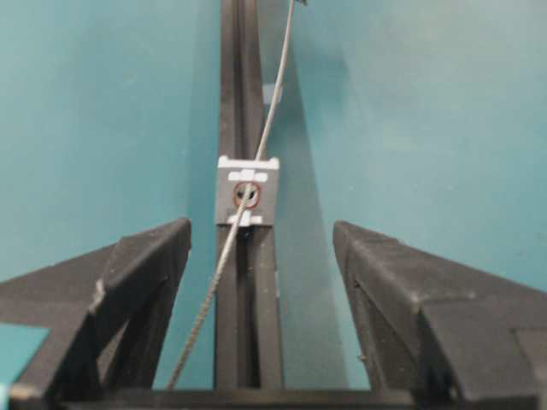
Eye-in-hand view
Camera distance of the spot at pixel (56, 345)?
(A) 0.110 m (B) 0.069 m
(B)
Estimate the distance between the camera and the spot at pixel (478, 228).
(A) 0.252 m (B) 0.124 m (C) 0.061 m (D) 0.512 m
(A)
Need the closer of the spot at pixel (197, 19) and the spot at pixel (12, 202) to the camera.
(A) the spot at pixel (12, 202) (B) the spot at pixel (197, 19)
(A)
